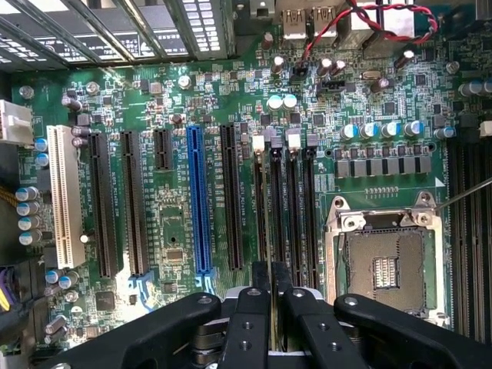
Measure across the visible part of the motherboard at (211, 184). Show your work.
True size ≈ 27.0 cm
Endpoints: (20, 194), (447, 173)
Size in pixels = √((447 − 20)² + (194 − 173)²) = 428 px
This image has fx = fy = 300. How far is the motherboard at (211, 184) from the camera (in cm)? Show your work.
Depth = focal length × true size ÷ size in pixels = 300 × 27.0 ÷ 428 = 18.9 cm
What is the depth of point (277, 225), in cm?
19.2
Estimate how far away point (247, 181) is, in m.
0.194
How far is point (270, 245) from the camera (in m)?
0.194
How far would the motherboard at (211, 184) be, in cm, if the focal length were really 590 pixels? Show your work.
Depth = focal length × true size ÷ size in pixels = 590 × 27.0 ÷ 428 = 37.2 cm
